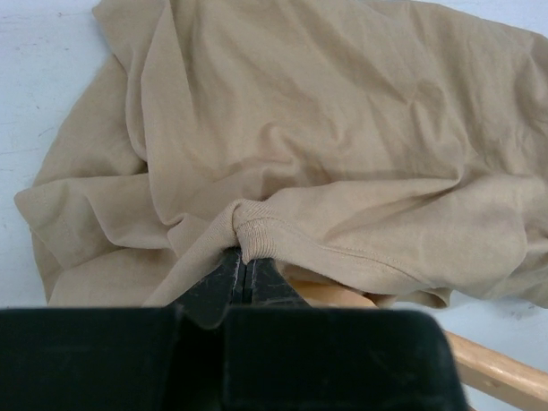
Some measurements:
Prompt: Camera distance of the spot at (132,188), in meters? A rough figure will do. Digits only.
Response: 0.20

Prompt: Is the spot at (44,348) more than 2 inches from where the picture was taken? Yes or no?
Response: No

